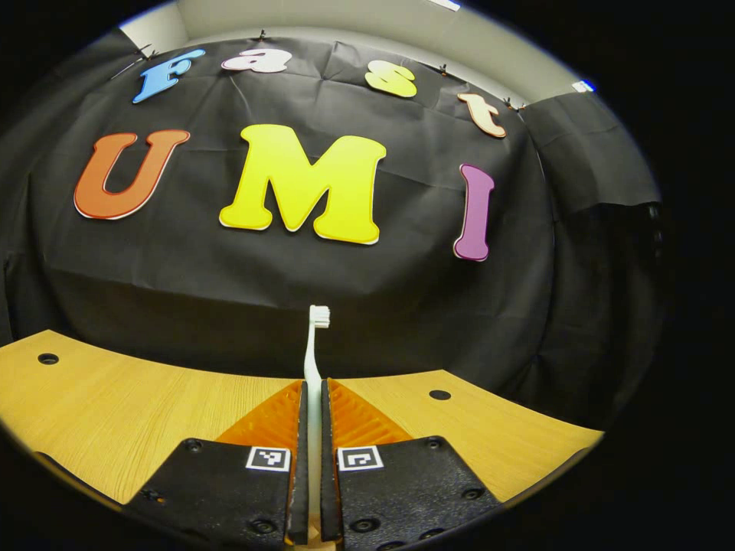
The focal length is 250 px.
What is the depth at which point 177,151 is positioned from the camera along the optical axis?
0.344 metres

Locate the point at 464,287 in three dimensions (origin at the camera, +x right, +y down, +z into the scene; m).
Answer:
(0.259, 0.033, 0.615)

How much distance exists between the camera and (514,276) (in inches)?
25.41

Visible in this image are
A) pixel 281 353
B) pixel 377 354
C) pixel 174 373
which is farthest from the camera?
pixel 377 354

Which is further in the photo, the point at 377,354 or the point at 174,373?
the point at 377,354

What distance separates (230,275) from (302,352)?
22.9cm

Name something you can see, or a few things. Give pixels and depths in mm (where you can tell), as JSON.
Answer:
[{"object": "cloth wall", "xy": [197, 260], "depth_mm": 373}, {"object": "toothbrush", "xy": [313, 370]}]

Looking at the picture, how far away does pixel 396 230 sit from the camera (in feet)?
1.831

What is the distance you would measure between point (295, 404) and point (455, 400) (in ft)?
1.546

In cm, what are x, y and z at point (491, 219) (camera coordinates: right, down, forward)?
(37.6, -18.7, 65.0)

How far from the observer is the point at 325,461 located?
0.198 ft

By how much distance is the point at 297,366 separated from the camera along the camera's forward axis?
46.6 cm

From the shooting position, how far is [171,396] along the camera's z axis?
0.807ft

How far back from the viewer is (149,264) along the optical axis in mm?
324

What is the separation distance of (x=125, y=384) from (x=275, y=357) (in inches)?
12.15

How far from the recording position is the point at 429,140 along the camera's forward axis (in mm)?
629

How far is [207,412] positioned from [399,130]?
2.788ft

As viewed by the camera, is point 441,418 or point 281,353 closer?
point 441,418
